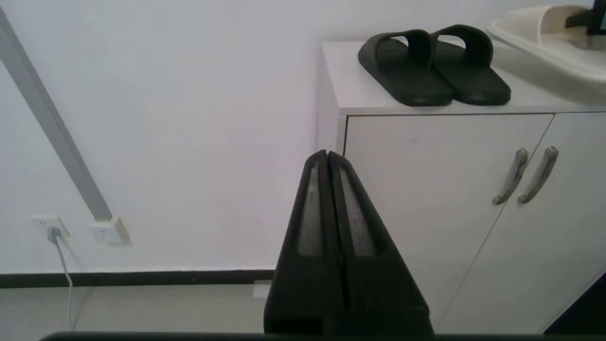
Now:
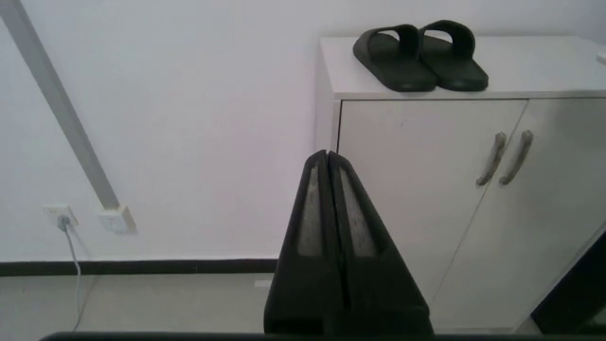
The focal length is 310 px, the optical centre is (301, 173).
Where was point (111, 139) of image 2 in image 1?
[101, 149]
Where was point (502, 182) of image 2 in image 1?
[521, 201]
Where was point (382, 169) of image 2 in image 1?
[390, 188]
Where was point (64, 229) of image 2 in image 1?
[55, 241]
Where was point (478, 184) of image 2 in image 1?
[495, 203]
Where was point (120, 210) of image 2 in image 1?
[113, 222]
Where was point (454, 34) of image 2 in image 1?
[469, 39]
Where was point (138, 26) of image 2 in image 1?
[127, 29]
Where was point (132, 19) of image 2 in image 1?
[120, 22]
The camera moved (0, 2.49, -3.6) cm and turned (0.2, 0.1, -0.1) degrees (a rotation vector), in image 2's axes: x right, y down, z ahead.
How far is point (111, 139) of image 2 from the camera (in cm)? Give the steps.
Same point in image 1: (101, 149)
Lens distortion: small
With the camera's turn undone = (101, 149) rotated by (-0.2, -0.1, 0.1) degrees = (100, 150)
Disparity in x = 100 - 111 = -11 px
Pixels from centre = 100 - 301 = -201 px
Depth = (focal length * move right - pixels from centre * move ahead) / disparity = (310 * 0 - (-201) * (-3.6)) / (-11) = (0 - 723.6) / (-11) = -723.6 / (-11) = 65.8 cm
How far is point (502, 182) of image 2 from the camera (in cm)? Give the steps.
Same point in image 1: (521, 201)
Lens distortion: small
With the camera's turn undone = (521, 201) rotated by (-0.2, -0.1, 0.1) degrees = (520, 202)
Disparity in y = 202 - 182 = 20 px
Pixels from centre = 202 - 173 = 29 px
Depth = (focal length * move down - pixels from centre * move ahead) / disparity = (310 * 2.49 - 29 * (-3.6)) / 20 = (771.9 - (-104.4)) / 20 = 876.3 / 20 = 43.8 cm
